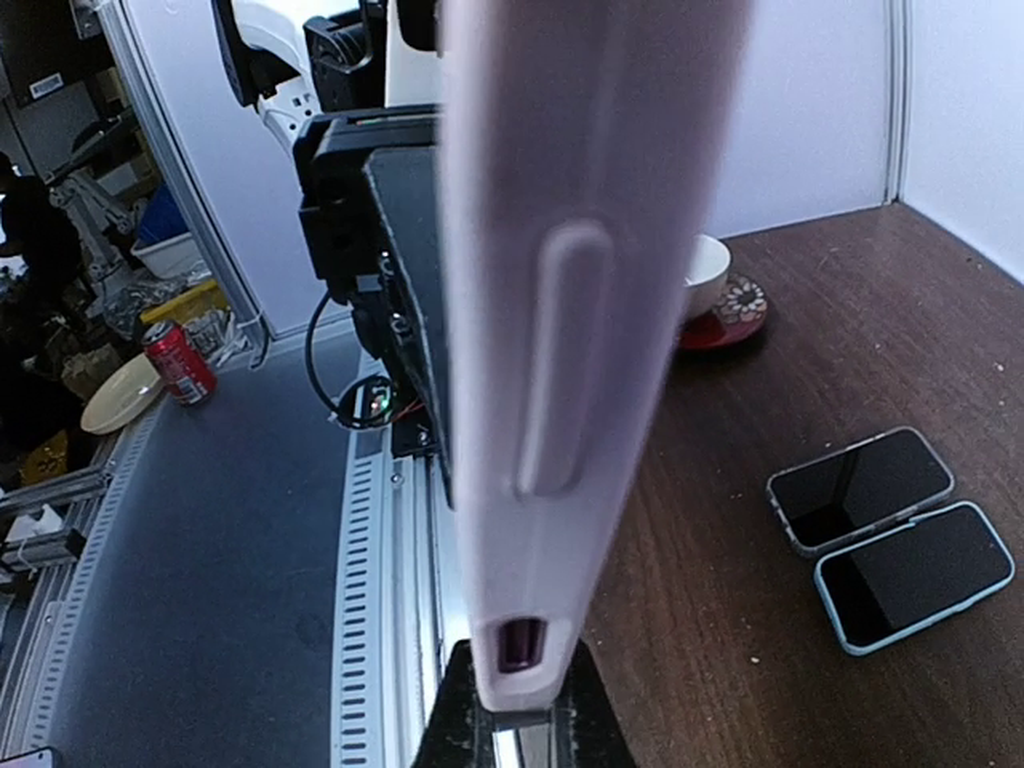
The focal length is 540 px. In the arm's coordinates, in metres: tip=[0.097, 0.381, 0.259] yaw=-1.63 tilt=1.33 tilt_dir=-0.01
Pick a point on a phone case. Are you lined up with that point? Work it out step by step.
Phone case: pixel (852, 648)
Where the gripper would land if it went straight down: below the picture
Gap right in the picture ≈ 0.155 m
Gap up in the picture ≈ 0.068 m
Picture right, in the arm's axes = (cos(yaw), sin(yaw)) = (cos(-1.63), sin(-1.63)) = (-0.059, -0.998)
Picture up, in the arm's axes = (-sin(yaw), cos(yaw)) = (0.998, -0.059)
Move = gap right × picture right + gap up × picture up = 0.155 × (-0.059, -0.998) + 0.068 × (0.998, -0.059) = (0.059, -0.159) m
Goal = tip + move = (0.097, 0.381) + (0.059, -0.159) = (0.156, 0.222) m
Length of the move = √(0.059² + (-0.159)²) = 0.170 m
Lined up (within 0.02 m)? 0.170 ≥ 0.02, so no
